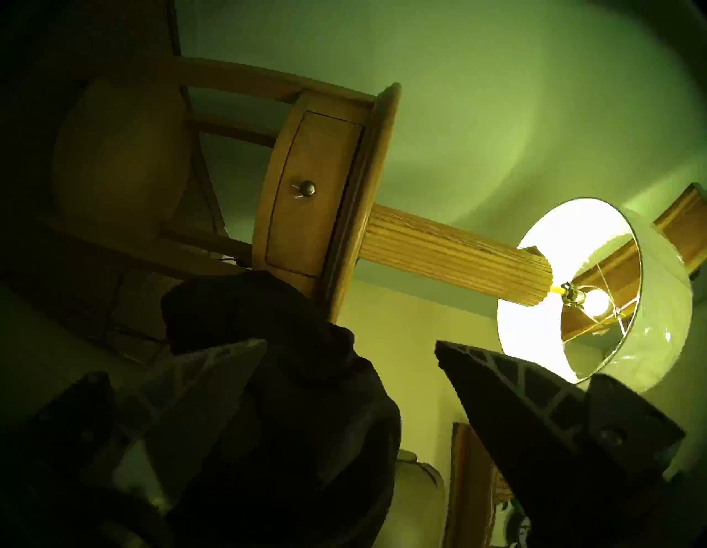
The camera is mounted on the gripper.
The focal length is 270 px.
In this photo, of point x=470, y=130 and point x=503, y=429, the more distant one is point x=470, y=130.
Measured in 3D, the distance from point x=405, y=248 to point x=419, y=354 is 96.0 centimetres.
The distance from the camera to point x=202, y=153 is 91.0 centimetres.
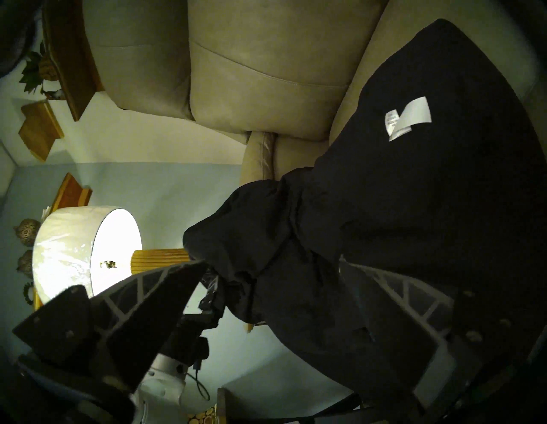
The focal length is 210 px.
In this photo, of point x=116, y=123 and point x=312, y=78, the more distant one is point x=116, y=123.
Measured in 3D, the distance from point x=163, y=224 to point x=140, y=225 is 14.3 centimetres.
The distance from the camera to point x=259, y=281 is 30.4 centimetres.
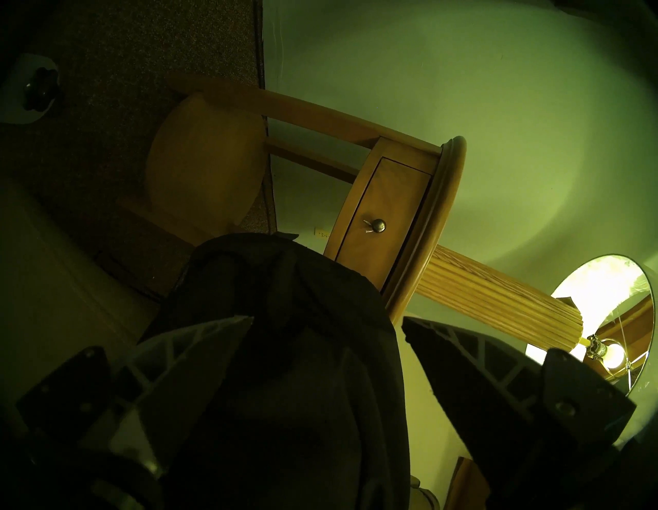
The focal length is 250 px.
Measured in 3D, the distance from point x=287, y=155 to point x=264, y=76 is 28.6 centimetres.
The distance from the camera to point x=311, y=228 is 118.8 centimetres.
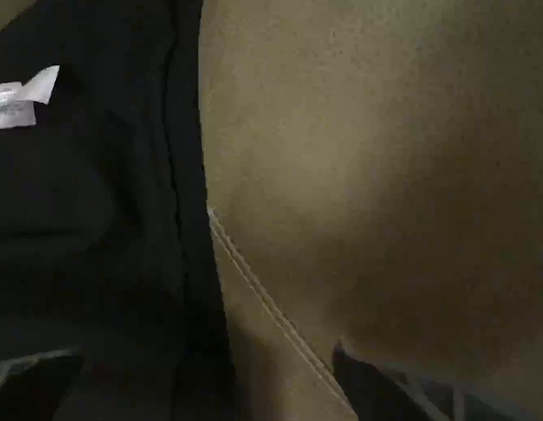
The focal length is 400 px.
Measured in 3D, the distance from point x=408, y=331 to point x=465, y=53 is 7.5 centimetres.
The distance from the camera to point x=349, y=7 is 10.6 centimetres.
